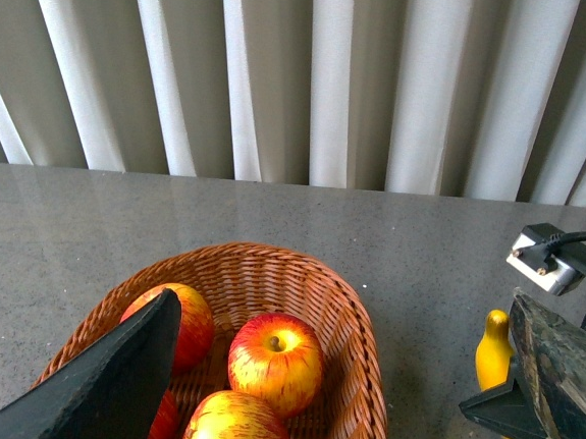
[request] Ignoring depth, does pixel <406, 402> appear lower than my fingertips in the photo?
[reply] Yes.
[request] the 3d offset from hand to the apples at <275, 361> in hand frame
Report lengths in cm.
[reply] Estimate: 2.8 cm left, 15.5 cm down and 11.5 cm forward.
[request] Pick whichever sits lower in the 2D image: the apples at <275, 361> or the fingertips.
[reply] In the 2D image, the apples at <275, 361> appears lower than the fingertips.
